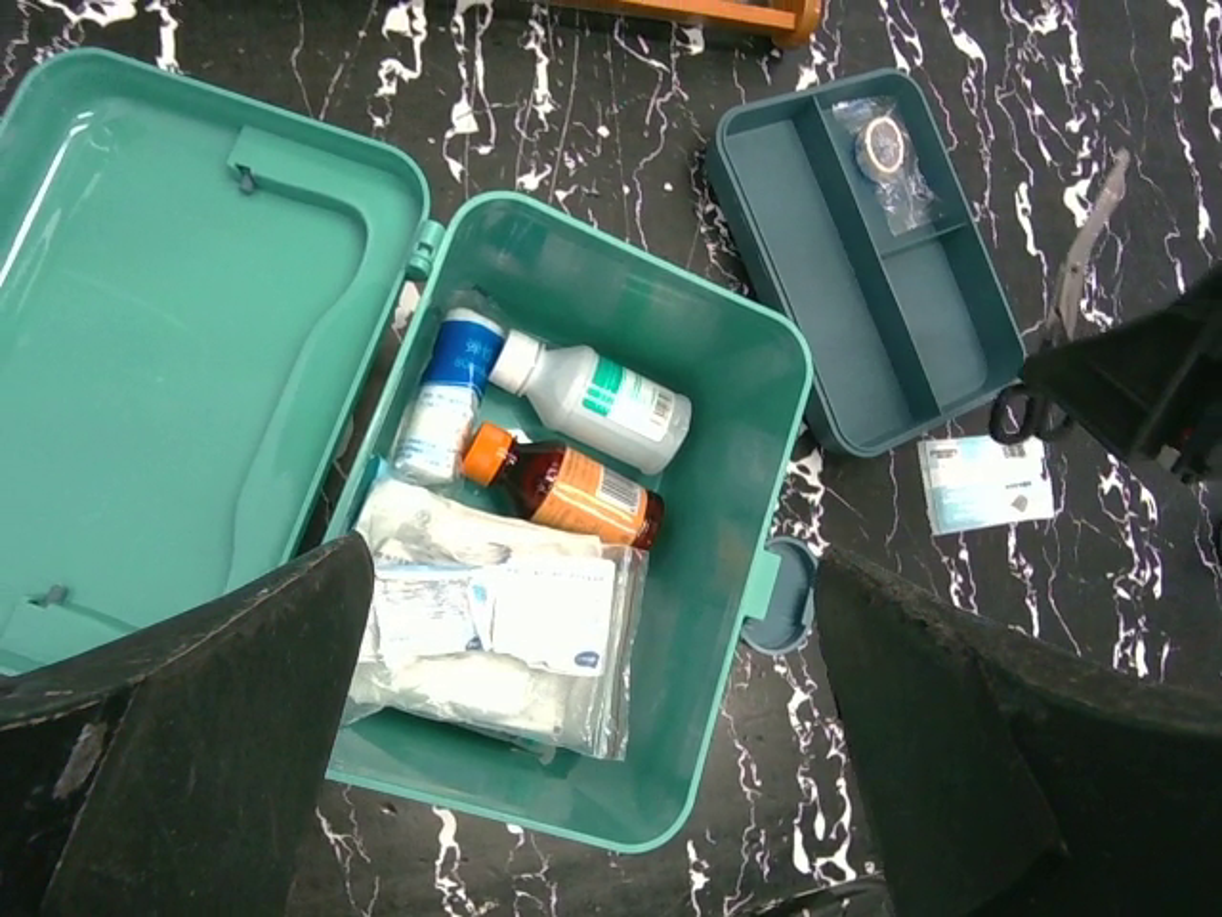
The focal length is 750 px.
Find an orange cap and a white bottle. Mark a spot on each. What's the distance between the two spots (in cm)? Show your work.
Orange cap: at (489, 447), depth ≈ 35.5 cm
White bottle: at (592, 400), depth ≈ 36.2 cm
Offset in the image plane ≈ 5.4 cm
Depth offset = 36.2 - 35.5 = 0.7 cm
Distance = √(offset in the image plane² + depth offset²) = √(5.4² + 0.7²) = 5.4 cm
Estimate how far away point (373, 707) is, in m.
0.298
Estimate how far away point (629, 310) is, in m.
0.337
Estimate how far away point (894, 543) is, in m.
0.459
